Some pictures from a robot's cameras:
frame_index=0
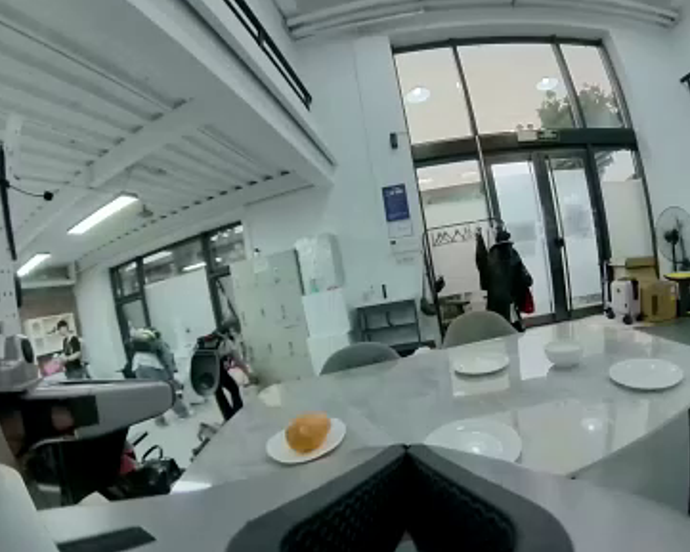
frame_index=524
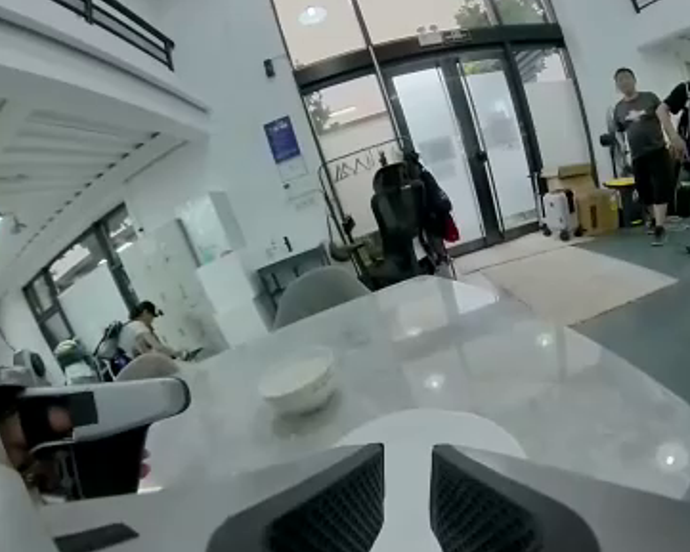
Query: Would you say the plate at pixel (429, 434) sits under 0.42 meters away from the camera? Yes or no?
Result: yes
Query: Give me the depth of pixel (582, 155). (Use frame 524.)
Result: roughly 2.87 meters
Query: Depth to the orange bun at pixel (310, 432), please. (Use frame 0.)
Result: roughly 0.46 meters
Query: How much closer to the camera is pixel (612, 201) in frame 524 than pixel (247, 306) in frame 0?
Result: 1.26 meters
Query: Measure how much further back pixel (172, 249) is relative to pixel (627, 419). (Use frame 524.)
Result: roughly 2.72 meters
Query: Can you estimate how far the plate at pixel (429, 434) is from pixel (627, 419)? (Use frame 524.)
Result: roughly 0.16 meters
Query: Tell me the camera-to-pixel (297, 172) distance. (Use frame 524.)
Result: roughly 3.02 meters
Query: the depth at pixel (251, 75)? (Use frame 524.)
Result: roughly 2.84 meters
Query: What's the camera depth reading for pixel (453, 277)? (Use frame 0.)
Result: roughly 3.37 meters
